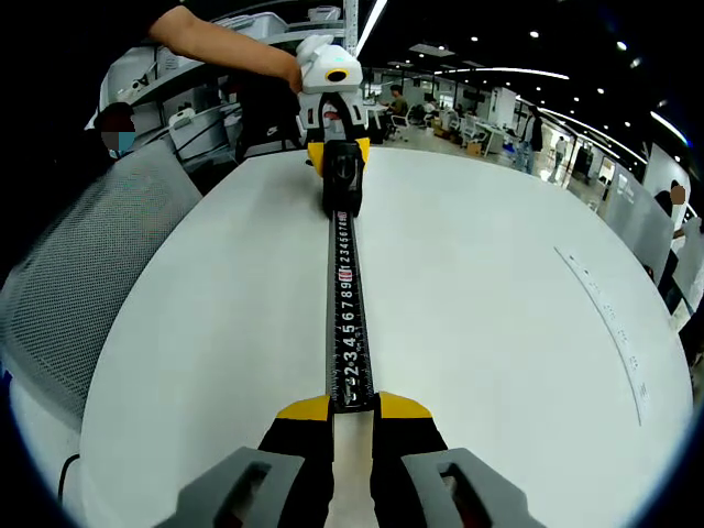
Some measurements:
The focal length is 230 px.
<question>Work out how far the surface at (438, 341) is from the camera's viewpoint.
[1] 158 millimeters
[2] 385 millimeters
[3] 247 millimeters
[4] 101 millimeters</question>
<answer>[1] 158 millimeters</answer>
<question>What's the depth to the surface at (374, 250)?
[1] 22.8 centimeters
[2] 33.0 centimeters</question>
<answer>[1] 22.8 centimeters</answer>
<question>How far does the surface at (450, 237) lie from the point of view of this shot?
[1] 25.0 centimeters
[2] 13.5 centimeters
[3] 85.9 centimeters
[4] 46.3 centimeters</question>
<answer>[1] 25.0 centimeters</answer>
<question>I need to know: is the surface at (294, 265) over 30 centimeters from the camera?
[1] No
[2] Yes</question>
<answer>[1] No</answer>
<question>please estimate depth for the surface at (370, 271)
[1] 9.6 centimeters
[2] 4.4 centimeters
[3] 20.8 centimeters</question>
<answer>[3] 20.8 centimeters</answer>
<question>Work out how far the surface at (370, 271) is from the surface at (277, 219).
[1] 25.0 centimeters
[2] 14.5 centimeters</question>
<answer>[2] 14.5 centimeters</answer>
